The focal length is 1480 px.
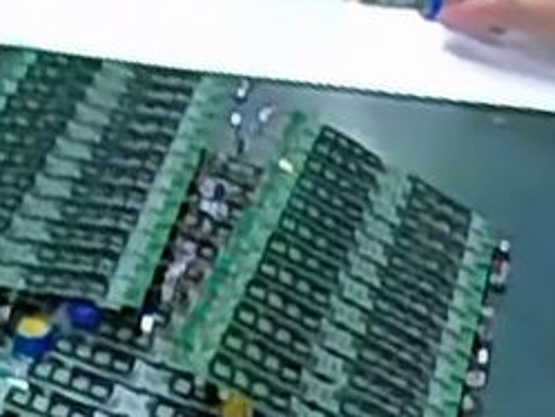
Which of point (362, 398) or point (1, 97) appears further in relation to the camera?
point (1, 97)

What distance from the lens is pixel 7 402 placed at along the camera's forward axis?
431 mm

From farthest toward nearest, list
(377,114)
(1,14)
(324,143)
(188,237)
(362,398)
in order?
(1,14), (377,114), (324,143), (188,237), (362,398)

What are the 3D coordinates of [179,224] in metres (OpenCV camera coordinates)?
(-0.032, 0.005, 0.495)

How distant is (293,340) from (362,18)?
32.8 centimetres

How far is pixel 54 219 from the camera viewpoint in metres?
0.493

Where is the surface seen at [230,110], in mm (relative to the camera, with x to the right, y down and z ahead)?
(-17, -37, 559)

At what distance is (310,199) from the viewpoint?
1.653 ft

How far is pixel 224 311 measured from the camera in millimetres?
440

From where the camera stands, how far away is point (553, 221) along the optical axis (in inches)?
22.23

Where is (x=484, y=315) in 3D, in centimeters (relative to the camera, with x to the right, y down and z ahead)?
(7.1, 3.7, 50.5)

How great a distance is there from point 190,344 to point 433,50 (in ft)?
1.016

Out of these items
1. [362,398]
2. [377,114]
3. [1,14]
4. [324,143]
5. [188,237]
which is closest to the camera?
[362,398]

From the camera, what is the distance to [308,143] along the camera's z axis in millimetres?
527

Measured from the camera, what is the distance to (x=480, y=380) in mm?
478

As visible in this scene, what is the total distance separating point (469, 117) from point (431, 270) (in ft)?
0.476

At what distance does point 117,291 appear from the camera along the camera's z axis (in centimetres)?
46.6

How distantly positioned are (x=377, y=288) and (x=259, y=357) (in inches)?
2.65

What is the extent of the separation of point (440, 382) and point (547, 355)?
64mm

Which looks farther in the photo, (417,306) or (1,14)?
(1,14)

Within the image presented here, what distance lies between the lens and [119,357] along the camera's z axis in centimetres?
45.4

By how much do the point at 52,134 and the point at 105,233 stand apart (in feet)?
0.218

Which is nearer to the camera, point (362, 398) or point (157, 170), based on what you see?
point (362, 398)
